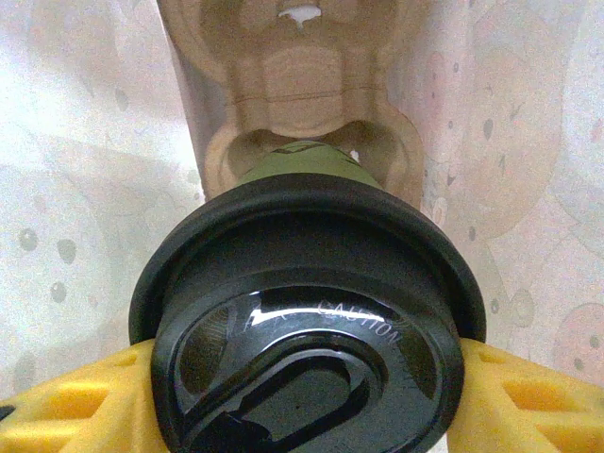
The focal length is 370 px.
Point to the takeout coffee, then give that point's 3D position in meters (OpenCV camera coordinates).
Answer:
(307, 283), at (0.001, 0.010, 0.066)

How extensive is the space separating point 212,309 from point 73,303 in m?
0.059

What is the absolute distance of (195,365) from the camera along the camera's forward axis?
7.4 cm

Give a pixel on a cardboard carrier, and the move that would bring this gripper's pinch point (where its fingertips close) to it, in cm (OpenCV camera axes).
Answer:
(311, 85), offset (0.3, -9.9, 7.6)

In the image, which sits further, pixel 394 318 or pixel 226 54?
pixel 226 54

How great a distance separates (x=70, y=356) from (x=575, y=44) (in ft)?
0.495

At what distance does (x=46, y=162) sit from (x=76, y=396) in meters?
0.060

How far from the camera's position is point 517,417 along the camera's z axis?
62mm

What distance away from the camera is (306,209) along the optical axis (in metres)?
0.076

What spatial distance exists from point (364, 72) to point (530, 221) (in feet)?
0.332

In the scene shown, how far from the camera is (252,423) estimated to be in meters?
0.080

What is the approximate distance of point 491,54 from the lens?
124 millimetres

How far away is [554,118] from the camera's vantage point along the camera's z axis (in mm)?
95

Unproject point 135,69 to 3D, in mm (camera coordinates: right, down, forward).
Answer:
(-61, -57, 134)

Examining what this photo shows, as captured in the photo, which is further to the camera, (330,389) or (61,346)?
(61,346)

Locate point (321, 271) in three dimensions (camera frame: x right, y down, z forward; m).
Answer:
(0.003, 0.008, 0.066)

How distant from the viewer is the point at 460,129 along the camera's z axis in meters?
0.152

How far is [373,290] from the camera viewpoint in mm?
67

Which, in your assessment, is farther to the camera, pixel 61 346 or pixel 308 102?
pixel 308 102
